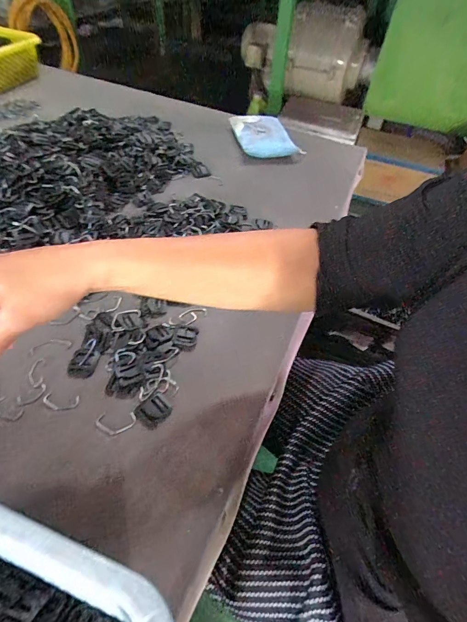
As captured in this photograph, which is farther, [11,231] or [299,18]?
[299,18]

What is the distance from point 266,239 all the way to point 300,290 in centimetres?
5.7

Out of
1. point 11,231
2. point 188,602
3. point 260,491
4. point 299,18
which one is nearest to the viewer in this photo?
point 188,602

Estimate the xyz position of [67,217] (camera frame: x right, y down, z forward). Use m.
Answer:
(-0.265, -0.150, 0.559)

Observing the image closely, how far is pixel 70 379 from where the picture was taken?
40.5 cm

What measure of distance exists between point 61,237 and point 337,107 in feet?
5.399

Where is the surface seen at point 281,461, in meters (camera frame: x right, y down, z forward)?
(0.064, 0.203, 0.471)

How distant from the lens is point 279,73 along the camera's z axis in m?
1.546

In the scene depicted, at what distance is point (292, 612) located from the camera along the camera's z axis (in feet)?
1.191

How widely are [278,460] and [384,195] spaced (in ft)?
4.725

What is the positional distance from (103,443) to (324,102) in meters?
1.821

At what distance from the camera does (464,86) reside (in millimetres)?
1639

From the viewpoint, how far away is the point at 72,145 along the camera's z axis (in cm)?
62.0

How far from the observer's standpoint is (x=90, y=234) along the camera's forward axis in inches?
21.25

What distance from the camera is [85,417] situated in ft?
1.235

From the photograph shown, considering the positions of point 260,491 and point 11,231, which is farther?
point 11,231

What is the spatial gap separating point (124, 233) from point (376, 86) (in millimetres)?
1612

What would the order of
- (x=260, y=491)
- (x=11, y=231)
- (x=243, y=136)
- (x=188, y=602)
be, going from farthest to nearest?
(x=243, y=136), (x=11, y=231), (x=260, y=491), (x=188, y=602)

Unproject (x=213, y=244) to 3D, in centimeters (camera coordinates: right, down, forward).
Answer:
(-1.8, -5.9, 30.7)

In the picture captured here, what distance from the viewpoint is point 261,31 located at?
1589 millimetres

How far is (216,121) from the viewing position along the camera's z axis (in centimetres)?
85.2

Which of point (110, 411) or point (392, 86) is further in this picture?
point (392, 86)

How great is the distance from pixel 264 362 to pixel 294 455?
0.475 ft
